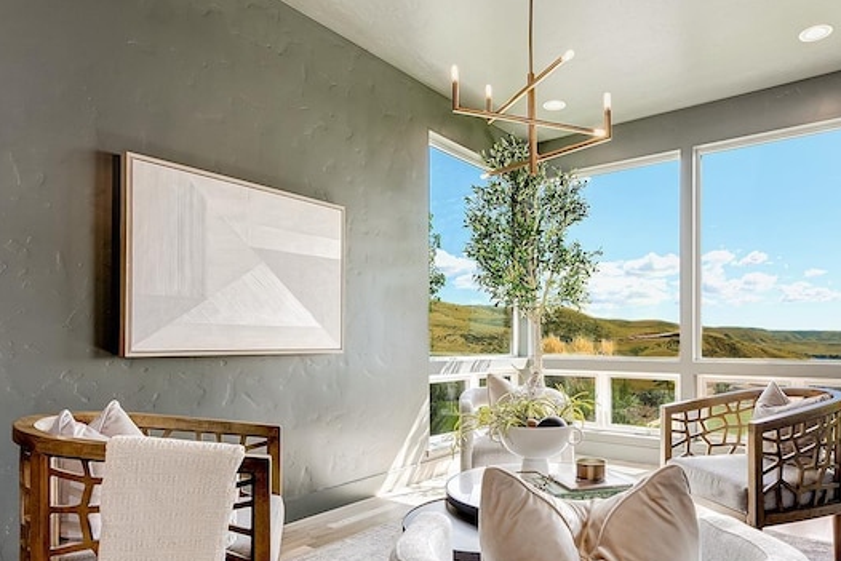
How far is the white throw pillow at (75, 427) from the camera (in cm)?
184.0
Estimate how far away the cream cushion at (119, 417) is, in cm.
198.6
